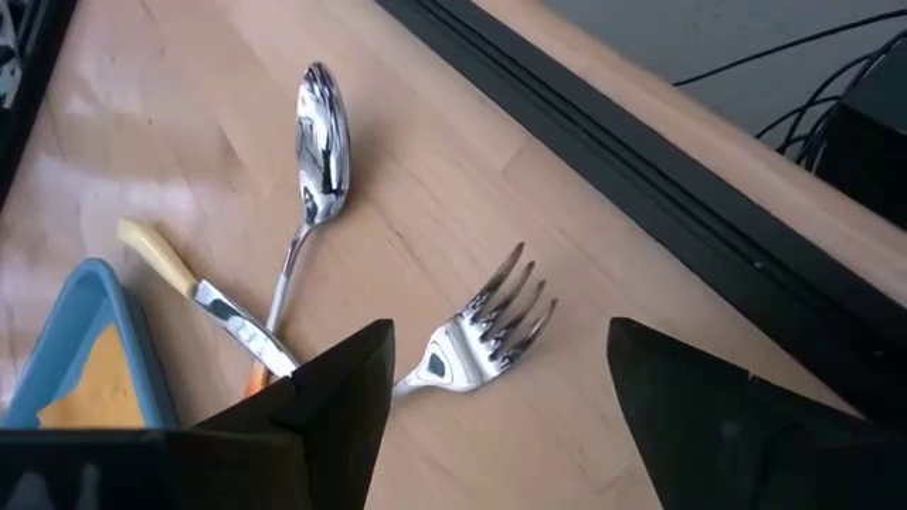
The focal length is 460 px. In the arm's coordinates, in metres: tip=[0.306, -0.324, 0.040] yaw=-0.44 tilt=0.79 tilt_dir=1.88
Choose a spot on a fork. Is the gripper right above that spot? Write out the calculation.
Fork: pixel (488, 333)
Spot straight below the gripper: (559, 336)
Error right in the picture ≈ -0.024 m
Error up in the picture ≈ 0.002 m
Picture right, in the arm's axes = (cos(yaw), sin(yaw)) = (cos(-0.44), sin(-0.44)) = (0.905, -0.426)
Picture up, in the arm's axes = (-sin(yaw), cos(yaw)) = (0.426, 0.905)
Move = error right × picture right + error up × picture up = -0.024 × (0.905, -0.426) + 0.002 × (0.426, 0.905) = (-0.021, 0.012) m
Goal = tip + move = (0.306, -0.324) + (-0.021, 0.012) = (0.285, -0.312) m
Length of the move = √((-0.021)² + 0.012²) = 0.024 m
Lined up (within 0.02 m)? 0.024 ≥ 0.02, so no
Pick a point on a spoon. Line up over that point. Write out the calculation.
Spoon: pixel (319, 121)
Spot straight below the gripper: (559, 336)
Error right in the picture ≈ -0.085 m
Error up in the picture ≈ 0.084 m
Picture right, in the arm's axes = (cos(yaw), sin(yaw)) = (cos(-0.44), sin(-0.44)) = (0.905, -0.426)
Picture up, in the arm's axes = (-sin(yaw), cos(yaw)) = (0.426, 0.905)
Move = error right × picture right + error up × picture up = -0.085 × (0.905, -0.426) + 0.084 × (0.426, 0.905) = (-0.041, 0.112) m
Goal = tip + move = (0.306, -0.324) + (-0.041, 0.112) = (0.265, -0.212) m
Length of the move = √((-0.041)² + 0.112²) = 0.119 m
Lined up already (within 0.02 m)? 0.119 ≥ 0.02, so no
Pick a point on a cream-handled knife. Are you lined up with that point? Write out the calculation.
Cream-handled knife: pixel (179, 269)
Spot straight below the gripper: (559, 336)
Error right in the picture ≈ -0.229 m
Error up in the picture ≈ 0.040 m
Picture right, in the arm's axes = (cos(yaw), sin(yaw)) = (cos(-0.44), sin(-0.44)) = (0.905, -0.426)
Picture up, in the arm's axes = (-sin(yaw), cos(yaw)) = (0.426, 0.905)
Move = error right × picture right + error up × picture up = -0.229 × (0.905, -0.426) + 0.040 × (0.426, 0.905) = (-0.190, 0.134) m
Goal = tip + move = (0.306, -0.324) + (-0.190, 0.134) = (0.116, -0.190) m
Length of the move = √((-0.190)² + 0.134²) = 0.232 m
Lined up (within 0.02 m)? 0.232 ≥ 0.02, so no
